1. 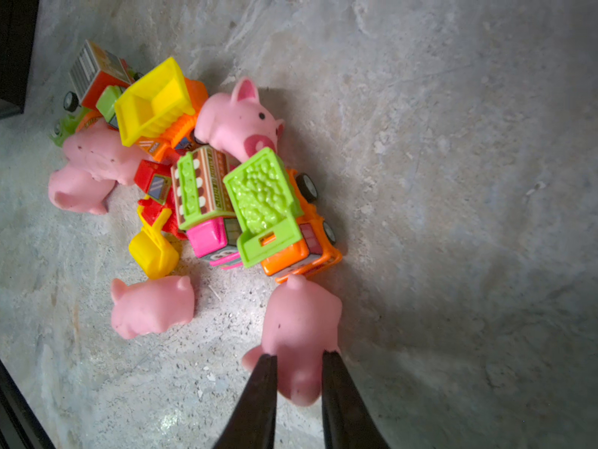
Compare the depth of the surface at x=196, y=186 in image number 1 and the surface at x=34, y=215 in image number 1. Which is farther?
the surface at x=34, y=215 in image number 1
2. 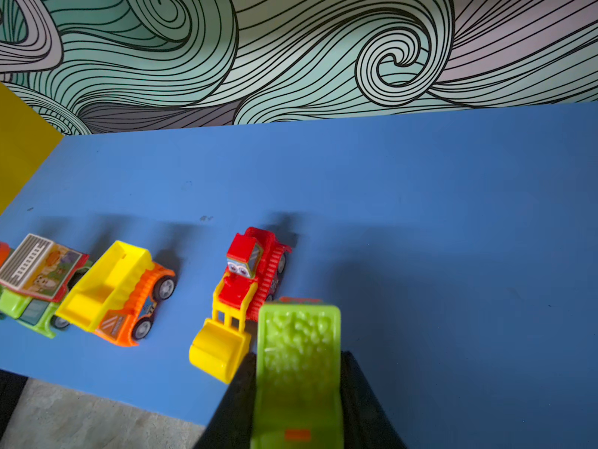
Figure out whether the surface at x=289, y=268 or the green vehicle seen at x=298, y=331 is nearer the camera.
the green vehicle seen at x=298, y=331
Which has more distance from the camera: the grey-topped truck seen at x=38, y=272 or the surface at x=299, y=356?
the grey-topped truck seen at x=38, y=272
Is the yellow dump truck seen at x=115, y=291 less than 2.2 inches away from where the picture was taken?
no
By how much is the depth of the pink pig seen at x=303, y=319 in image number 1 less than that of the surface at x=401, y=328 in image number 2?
1.5 inches
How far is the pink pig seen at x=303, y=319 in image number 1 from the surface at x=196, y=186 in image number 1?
about 2.6 inches
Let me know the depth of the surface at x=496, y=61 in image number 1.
about 3.5 inches
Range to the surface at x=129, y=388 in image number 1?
about 6.4 inches
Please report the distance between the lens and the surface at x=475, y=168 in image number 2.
about 6.4 inches
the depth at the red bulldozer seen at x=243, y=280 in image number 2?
about 5.2 inches
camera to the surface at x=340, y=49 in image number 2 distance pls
about 12.9 inches
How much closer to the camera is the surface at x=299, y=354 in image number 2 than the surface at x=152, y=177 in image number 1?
1.7 inches
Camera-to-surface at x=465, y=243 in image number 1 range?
about 3.6 inches
